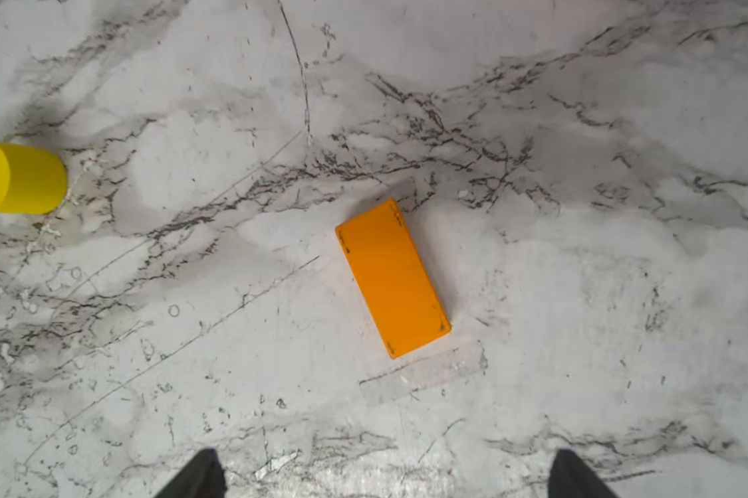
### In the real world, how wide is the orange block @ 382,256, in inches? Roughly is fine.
roughly 1 inch

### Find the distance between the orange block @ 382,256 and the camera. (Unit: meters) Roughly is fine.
Estimated at 0.19 meters.

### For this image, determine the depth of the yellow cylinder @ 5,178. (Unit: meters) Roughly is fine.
Approximately 0.19 meters.

